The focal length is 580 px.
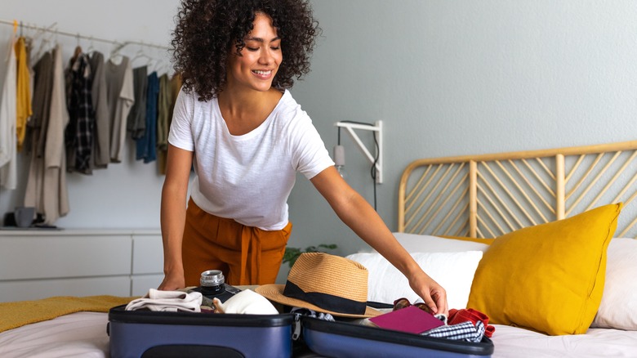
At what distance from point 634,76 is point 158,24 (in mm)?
3459

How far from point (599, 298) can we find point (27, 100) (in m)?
3.28

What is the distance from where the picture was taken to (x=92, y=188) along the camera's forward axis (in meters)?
4.12

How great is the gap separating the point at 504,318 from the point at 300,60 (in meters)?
1.00

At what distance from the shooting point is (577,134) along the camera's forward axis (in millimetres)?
2244

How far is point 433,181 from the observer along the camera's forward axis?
112 inches

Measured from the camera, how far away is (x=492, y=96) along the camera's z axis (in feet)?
8.48

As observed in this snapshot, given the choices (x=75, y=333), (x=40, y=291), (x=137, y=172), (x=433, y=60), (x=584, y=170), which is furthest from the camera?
(x=137, y=172)

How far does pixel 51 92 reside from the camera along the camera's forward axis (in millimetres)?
3629

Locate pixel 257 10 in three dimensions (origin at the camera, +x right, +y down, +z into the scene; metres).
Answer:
(-0.16, -0.43, 1.49)

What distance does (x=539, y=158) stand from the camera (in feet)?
7.80

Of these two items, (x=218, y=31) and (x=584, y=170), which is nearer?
(x=218, y=31)

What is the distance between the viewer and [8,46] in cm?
379

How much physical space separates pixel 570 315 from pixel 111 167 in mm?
3438

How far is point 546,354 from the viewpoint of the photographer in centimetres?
135

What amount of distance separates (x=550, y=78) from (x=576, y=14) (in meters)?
0.26

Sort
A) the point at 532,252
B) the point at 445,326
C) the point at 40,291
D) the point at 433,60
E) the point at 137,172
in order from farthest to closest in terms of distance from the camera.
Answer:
1. the point at 137,172
2. the point at 40,291
3. the point at 433,60
4. the point at 532,252
5. the point at 445,326

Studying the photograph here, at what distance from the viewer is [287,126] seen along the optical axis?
5.08 feet

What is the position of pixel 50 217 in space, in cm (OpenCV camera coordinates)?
(-168, 24, 363)

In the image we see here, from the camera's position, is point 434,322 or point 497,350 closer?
point 434,322

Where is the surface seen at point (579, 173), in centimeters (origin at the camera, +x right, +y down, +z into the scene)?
(101, -2, 224)

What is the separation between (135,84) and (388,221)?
6.70ft

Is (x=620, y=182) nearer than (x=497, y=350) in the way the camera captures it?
No
